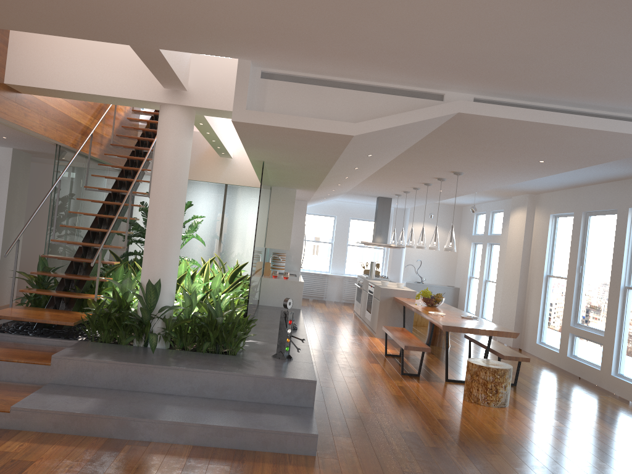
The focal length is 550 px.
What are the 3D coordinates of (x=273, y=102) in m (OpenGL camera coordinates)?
(-0.31, 0.98, -4.01)

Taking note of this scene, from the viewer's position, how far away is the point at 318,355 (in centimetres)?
717

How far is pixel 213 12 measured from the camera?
121 inches

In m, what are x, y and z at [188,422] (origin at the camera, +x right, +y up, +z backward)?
(-0.88, -1.28, -3.76)

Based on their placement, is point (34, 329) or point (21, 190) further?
point (21, 190)

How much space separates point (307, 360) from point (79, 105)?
4.16 meters

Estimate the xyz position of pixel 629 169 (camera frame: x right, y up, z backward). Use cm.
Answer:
(364, 78, -634)

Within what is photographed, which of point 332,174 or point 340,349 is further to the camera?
point 340,349

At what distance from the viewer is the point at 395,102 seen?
13.3ft

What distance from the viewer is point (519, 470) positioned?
3.96m

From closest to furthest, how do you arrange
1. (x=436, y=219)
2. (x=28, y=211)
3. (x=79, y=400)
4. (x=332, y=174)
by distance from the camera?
1. (x=79, y=400)
2. (x=332, y=174)
3. (x=28, y=211)
4. (x=436, y=219)

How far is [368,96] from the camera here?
405 cm

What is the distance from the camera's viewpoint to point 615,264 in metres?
7.08

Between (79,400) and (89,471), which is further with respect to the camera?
(79,400)

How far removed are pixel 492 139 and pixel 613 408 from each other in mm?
3527

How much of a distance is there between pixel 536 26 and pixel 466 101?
1.15 meters

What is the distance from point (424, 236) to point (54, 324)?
514 centimetres

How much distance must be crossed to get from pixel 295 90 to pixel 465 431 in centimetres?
318

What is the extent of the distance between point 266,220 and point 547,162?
4286mm

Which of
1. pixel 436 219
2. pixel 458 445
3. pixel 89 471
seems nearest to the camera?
pixel 89 471

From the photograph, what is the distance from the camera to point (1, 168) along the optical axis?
800cm

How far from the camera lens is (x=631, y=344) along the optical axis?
6705 mm

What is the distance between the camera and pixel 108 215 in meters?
6.41
